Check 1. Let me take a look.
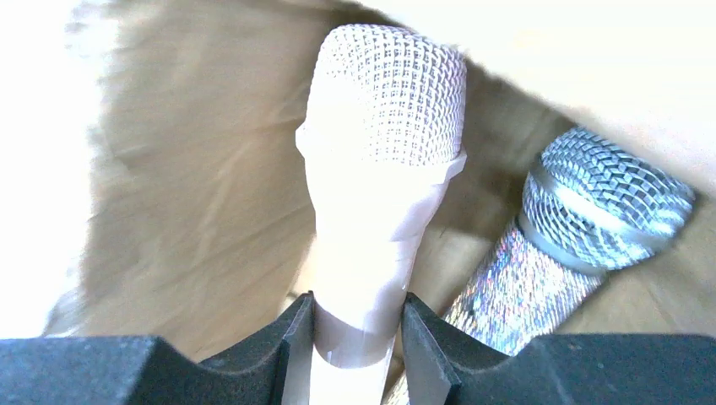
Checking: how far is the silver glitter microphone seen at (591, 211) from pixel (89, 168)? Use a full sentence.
The estimated distance from pixel (89, 168) to the silver glitter microphone seen at (591, 211) is 0.14 meters.

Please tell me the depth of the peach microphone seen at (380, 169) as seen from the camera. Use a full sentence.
The camera sees the peach microphone seen at (380, 169) at a depth of 0.09 meters.

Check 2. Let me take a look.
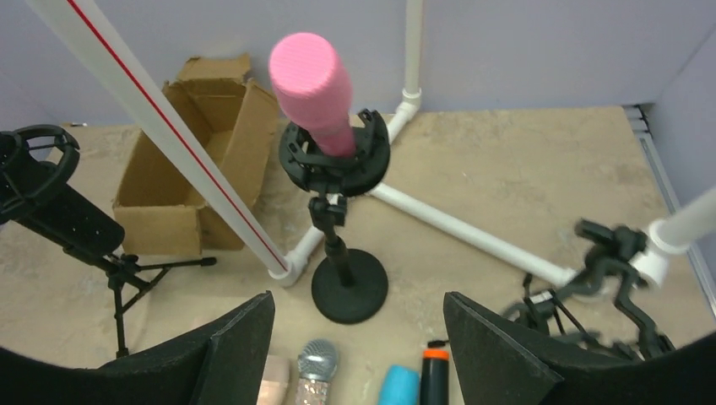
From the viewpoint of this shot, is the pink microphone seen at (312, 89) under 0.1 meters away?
No

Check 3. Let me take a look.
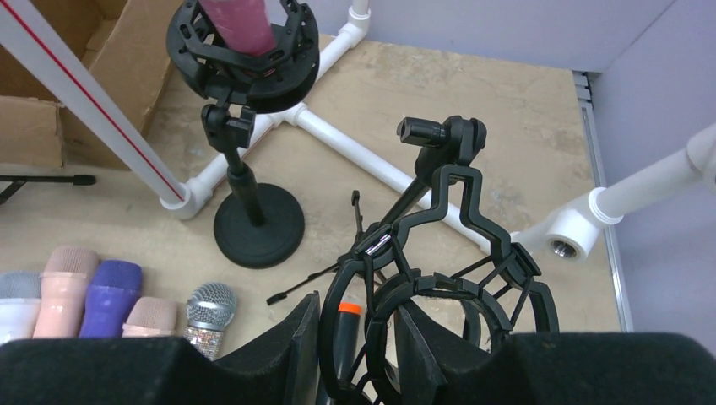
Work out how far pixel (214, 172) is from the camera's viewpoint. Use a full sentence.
Measured from the camera, pixel (214, 172) is 0.45 meters away.

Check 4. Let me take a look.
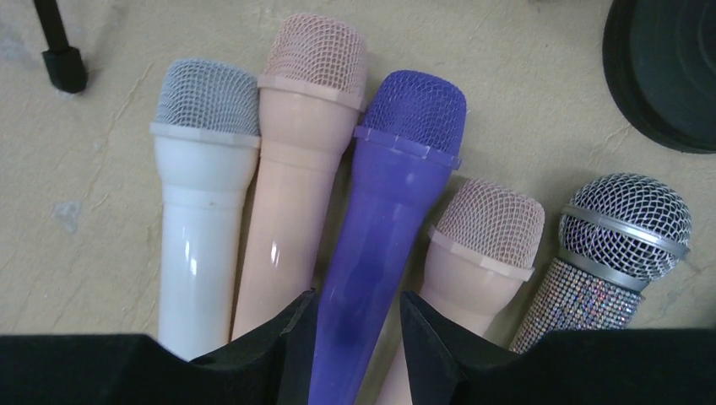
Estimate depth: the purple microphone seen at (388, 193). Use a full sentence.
From the viewpoint of this photo, the purple microphone seen at (388, 193) is 0.16 meters away.

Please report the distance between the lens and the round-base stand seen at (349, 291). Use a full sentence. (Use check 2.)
The camera is separated from the round-base stand seen at (349, 291) by 0.51 meters.

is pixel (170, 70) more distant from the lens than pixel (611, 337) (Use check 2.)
Yes

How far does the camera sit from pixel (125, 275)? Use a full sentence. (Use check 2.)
Pixel (125, 275) sits 0.49 meters from the camera.

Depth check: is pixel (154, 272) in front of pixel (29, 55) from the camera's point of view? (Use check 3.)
No

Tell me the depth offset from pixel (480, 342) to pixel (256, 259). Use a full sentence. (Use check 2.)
The distance from the camera to pixel (256, 259) minus the distance to pixel (480, 342) comes out to 0.47 meters.

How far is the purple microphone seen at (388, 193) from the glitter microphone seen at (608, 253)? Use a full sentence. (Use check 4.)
The segment joining the purple microphone seen at (388, 193) and the glitter microphone seen at (608, 253) has a length of 0.10 meters.

